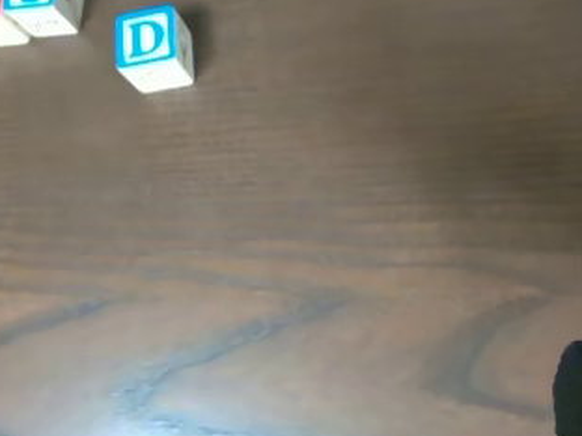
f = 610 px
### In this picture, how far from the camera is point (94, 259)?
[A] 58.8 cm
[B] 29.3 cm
B

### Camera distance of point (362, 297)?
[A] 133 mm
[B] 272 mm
B

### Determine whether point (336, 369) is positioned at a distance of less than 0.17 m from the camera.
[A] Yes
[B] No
B

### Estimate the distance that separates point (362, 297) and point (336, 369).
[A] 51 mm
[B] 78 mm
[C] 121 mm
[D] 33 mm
D

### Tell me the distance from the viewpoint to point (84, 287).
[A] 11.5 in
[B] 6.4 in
A

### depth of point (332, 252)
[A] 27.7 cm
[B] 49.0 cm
A

